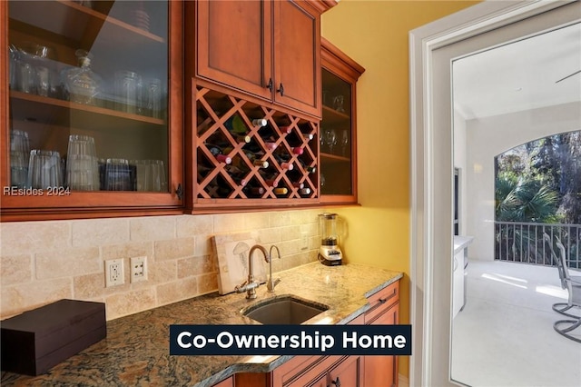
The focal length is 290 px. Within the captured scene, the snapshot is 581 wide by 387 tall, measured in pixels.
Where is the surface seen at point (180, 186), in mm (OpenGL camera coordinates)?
(-405, 25, -1063)

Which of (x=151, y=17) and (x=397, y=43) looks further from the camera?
(x=397, y=43)

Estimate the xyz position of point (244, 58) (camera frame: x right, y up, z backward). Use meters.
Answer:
(-0.19, 0.57, -1.22)

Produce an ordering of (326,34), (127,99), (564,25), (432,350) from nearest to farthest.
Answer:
(127,99), (564,25), (432,350), (326,34)

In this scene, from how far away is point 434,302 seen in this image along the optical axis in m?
1.83

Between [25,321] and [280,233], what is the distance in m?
1.24

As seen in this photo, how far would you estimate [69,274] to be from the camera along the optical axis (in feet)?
3.47

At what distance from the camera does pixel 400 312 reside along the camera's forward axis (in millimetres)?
1901

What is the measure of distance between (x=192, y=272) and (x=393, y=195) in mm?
1327

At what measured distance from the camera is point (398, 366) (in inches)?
74.4

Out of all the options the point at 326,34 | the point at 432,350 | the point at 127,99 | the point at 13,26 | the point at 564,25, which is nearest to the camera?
the point at 13,26

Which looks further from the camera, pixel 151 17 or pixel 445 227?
pixel 445 227

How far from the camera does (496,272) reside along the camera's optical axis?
1765 millimetres

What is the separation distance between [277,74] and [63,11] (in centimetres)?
79

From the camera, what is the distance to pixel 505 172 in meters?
1.68

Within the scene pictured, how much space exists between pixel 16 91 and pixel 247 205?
2.59 feet

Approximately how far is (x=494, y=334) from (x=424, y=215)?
801 mm

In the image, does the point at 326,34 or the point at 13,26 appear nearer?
the point at 13,26

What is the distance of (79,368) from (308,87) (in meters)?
1.45

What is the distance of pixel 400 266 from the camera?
190 centimetres

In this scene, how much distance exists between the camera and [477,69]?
1725 mm

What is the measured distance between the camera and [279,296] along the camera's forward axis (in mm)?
1468

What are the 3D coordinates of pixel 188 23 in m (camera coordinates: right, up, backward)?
(-0.38, 0.63, -1.08)
